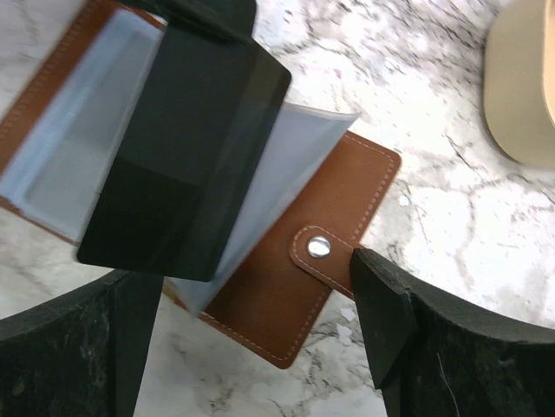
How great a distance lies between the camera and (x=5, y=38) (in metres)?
0.157

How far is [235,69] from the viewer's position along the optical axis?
0.117 metres

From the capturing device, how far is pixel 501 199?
22.0 cm

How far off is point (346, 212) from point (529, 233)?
0.143 metres

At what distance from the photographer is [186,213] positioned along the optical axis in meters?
0.118

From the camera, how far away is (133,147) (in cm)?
10.4

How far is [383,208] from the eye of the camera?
0.201m

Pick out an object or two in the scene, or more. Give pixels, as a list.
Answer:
- sleeve (295, 148)

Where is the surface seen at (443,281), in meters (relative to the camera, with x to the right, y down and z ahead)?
(0.093, 0.041, 0.210)

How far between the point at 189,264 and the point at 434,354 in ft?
0.253

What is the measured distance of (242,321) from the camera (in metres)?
0.147

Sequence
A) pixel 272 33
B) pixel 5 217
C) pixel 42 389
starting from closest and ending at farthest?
pixel 42 389, pixel 5 217, pixel 272 33

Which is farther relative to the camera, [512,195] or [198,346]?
[512,195]

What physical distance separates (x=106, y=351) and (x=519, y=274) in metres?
0.228

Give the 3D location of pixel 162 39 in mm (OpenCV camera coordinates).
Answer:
(-31, -46, 103)

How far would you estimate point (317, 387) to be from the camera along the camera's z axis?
7.54 inches

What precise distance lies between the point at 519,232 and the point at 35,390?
245mm
